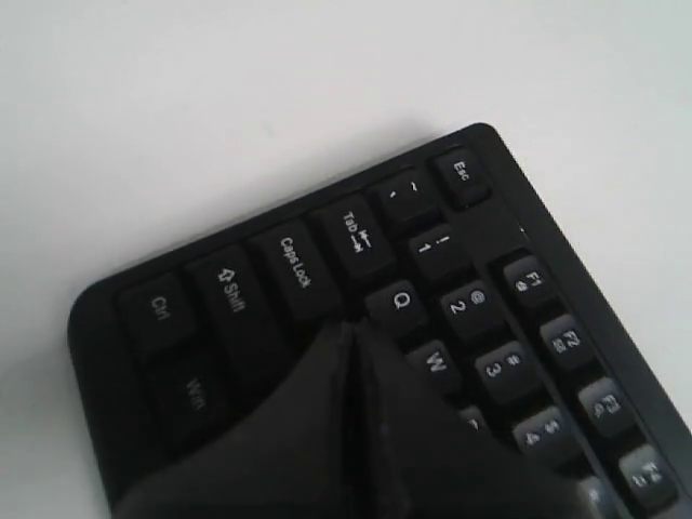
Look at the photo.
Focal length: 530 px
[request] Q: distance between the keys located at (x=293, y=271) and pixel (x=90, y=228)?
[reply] 6.8 centimeters
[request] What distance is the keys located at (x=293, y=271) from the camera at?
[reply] 14.7 centimeters
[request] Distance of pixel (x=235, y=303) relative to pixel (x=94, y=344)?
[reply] 3.8 centimeters
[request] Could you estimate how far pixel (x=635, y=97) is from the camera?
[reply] 19.9 centimeters
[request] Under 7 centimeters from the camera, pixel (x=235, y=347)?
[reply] nope
